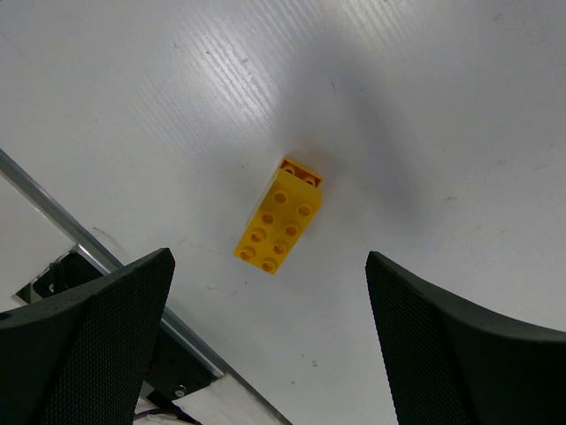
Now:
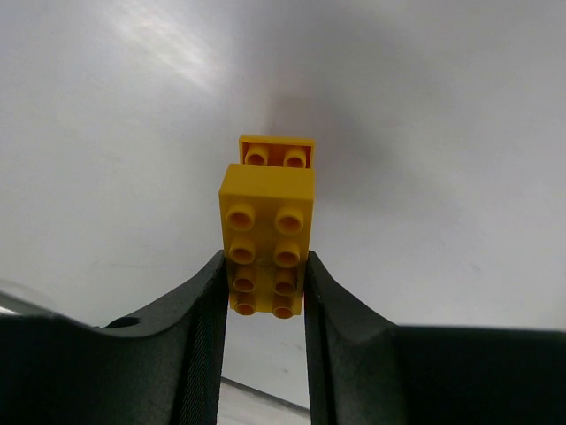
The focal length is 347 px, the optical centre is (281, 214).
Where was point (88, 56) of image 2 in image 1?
[265, 93]
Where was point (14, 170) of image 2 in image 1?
[169, 152]
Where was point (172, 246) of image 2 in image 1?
hidden
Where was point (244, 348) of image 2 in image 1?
[270, 352]
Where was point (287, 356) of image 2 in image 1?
[303, 371]
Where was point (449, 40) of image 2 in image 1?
[518, 157]
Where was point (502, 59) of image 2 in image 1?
[552, 181]
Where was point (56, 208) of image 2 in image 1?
[182, 188]
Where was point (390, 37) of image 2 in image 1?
[477, 143]
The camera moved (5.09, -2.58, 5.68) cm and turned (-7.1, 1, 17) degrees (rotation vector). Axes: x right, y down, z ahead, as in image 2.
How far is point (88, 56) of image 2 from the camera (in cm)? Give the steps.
In image 1: (265, 93)
Lens distortion: small
Corrected for the turn = (265, 93) rotated by (7.1, -1, -17) degrees = (215, 54)
Shift in x = 215 − 88 = 127 px
Pixels from centre = 215 − 281 = -66 px
Depth = (focal length × move right − pixels from centre × move ahead) / shift = (347 × 5.09 − (-66) × 5.68) / 127 = (1766.23 − (-374.88)) / 127 = 2141.11 / 127 = 16.9 cm
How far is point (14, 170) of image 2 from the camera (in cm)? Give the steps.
In image 1: (169, 152)
Lens distortion: small
Corrected for the turn = (169, 152) rotated by (7.1, -1, -17) degrees = (139, 145)
Shift in x = 139 − 14 = 125 px
Pixels from centre = 139 − 281 = -142 px
Depth = (focal length × move right − pixels from centre × move ahead) / shift = (347 × 5.09 − (-142) × 5.68) / 125 = (1766.23 − (-806.56)) / 125 = 2572.79 / 125 = 20.6 cm
